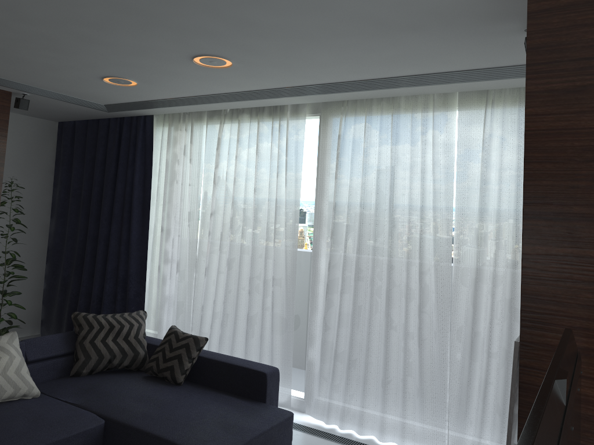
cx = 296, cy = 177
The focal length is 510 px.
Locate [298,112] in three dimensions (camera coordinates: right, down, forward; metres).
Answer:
(0.01, -0.56, 4.43)

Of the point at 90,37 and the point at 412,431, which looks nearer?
the point at 90,37

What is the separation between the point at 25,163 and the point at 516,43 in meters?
5.18

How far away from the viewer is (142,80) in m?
3.83

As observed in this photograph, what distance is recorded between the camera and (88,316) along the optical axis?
13.3ft

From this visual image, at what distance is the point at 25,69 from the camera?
3707 mm

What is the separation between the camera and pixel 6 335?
11.4 feet

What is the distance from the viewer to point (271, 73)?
346cm

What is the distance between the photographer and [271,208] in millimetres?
4486

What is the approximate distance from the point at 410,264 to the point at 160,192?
8.84 feet

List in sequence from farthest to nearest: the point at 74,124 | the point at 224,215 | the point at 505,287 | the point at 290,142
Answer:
the point at 74,124
the point at 224,215
the point at 290,142
the point at 505,287

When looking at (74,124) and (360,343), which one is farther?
(74,124)

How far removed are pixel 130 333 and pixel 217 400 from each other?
1.01 m

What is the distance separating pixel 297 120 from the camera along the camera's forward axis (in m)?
4.43

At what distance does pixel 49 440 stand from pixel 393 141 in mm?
2907

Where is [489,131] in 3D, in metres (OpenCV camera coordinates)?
(1.32, -0.31, 3.52)

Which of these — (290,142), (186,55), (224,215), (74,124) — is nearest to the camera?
(186,55)

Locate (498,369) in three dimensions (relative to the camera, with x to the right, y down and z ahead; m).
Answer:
(1.34, 1.29, 3.42)

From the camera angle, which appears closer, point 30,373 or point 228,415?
point 228,415

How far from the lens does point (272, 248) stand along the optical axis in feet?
14.7

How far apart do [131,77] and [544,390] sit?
344 centimetres

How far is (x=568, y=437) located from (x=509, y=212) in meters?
2.67

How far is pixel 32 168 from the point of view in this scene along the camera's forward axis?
5.76 m
